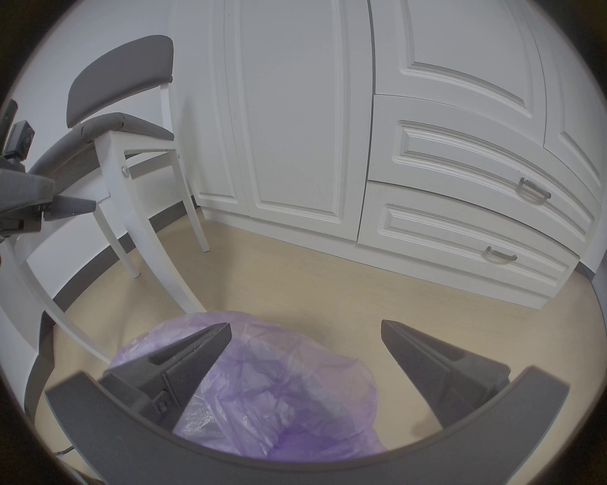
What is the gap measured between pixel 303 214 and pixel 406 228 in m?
0.289

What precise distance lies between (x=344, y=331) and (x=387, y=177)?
35.5 centimetres

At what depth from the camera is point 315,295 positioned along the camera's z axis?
0.422 metres

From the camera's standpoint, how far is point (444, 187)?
26.6 cm

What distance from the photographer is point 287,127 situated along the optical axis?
0.354m

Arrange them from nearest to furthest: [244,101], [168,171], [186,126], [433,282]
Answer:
[244,101] → [433,282] → [186,126] → [168,171]

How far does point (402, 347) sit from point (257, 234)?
2.135ft

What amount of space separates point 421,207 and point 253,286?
1.573 feet

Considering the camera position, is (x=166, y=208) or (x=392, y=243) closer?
(x=392, y=243)

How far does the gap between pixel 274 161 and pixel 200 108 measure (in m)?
0.376

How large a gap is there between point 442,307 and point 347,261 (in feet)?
1.023

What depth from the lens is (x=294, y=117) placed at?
0.333 m

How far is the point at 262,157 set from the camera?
43.7 cm

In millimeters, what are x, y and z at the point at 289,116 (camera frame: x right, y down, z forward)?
(-35, -306, 334)

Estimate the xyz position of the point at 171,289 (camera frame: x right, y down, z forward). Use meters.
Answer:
(-0.207, 0.074, 0.209)

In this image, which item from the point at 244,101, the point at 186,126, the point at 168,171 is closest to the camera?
the point at 244,101

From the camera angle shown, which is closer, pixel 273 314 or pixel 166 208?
pixel 273 314

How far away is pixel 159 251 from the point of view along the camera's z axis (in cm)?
18.2

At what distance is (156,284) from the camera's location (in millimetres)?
444

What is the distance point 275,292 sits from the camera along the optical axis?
0.434 meters

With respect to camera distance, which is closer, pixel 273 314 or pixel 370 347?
pixel 370 347

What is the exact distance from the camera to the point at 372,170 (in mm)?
328

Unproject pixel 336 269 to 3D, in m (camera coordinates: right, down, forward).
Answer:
(0.101, 0.083, 0.492)
